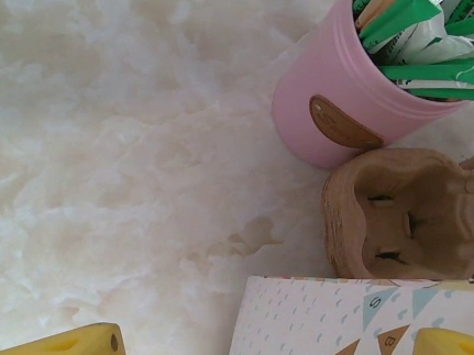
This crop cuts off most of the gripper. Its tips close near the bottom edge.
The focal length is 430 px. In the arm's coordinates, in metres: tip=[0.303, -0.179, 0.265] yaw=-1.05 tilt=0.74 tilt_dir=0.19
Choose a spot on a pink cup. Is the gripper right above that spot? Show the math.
Pink cup: at (333, 99)
Spot straight below the gripper: (175, 307)
Gap right in the image ≈ 0.085 m
Gap up in the image ≈ 0.132 m
Image right, in the arm's axes = (cos(yaw), sin(yaw)) = (cos(-1.05), sin(-1.05)) = (0.498, -0.867)
Image up, in the arm's axes = (-sin(yaw), cos(yaw)) = (0.867, 0.498)
Move = gap right × image right + gap up × image up = 0.085 × (0.498, -0.867) + 0.132 × (0.867, 0.498) = (0.157, -0.008) m
Goal = tip + move = (0.303, -0.179) + (0.157, -0.008) = (0.460, -0.187) m
Distance to move = √(0.157² + (-0.008)²) = 0.157 m
Lined up (within 0.02 m)? 0.157 ≥ 0.02, so no
